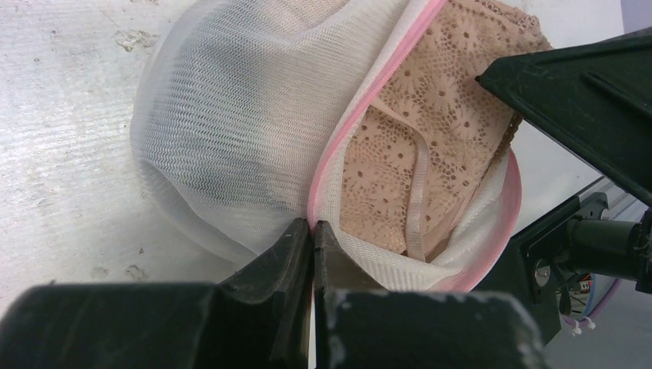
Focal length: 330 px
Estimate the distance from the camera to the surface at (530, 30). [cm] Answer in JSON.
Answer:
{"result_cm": 16.8}
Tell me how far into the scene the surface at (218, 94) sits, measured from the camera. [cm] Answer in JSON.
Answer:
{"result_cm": 14.2}
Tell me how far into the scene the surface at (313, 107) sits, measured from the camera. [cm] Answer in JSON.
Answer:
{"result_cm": 15.4}
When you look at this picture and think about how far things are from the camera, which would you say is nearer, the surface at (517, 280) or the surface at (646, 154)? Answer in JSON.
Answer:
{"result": "surface at (646, 154)"}
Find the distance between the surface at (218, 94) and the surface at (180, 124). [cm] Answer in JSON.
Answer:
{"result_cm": 2.1}
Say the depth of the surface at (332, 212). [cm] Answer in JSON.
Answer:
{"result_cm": 15.1}
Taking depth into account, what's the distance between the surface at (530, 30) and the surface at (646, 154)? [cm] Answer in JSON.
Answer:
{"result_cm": 8.2}
